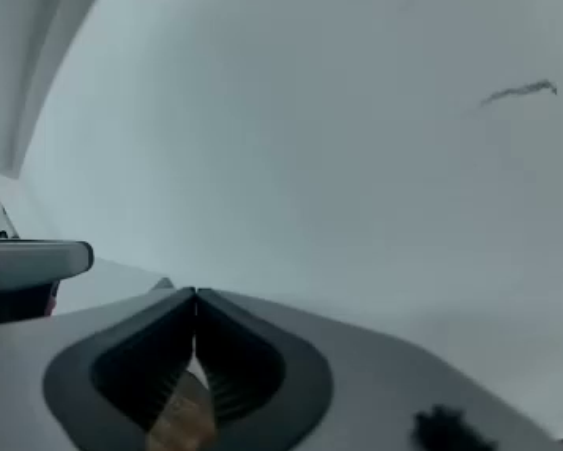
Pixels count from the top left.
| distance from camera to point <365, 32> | 18.2 cm |
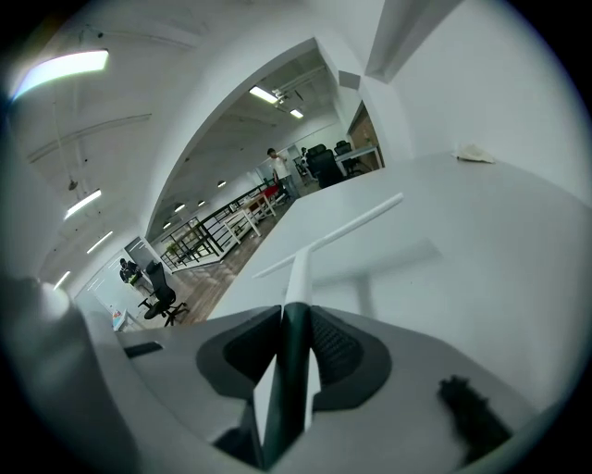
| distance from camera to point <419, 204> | 27.1 cm |
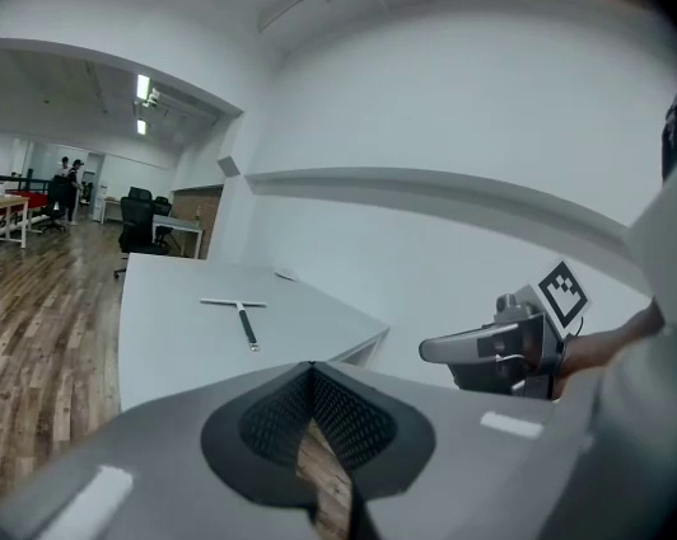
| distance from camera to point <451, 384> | 77.0 cm |
